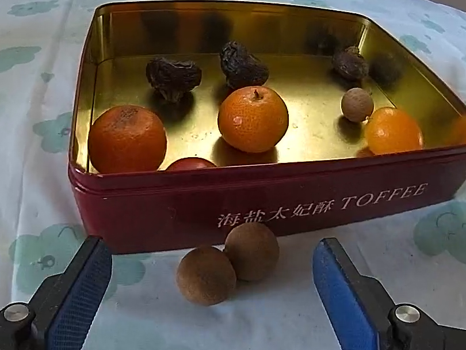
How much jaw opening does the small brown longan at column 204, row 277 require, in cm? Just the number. 2
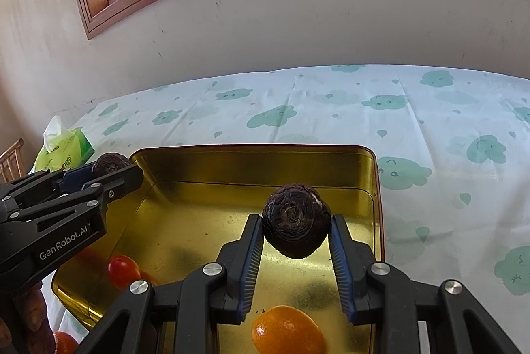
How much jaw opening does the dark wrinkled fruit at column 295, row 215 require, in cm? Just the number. 3
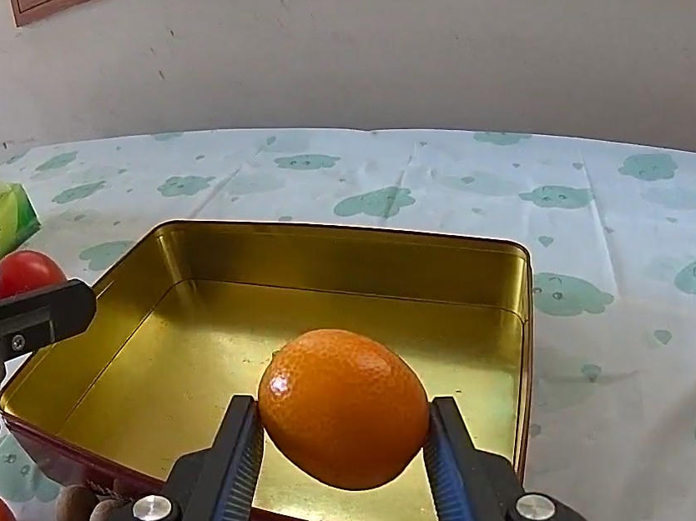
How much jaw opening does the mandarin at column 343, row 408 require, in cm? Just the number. 4
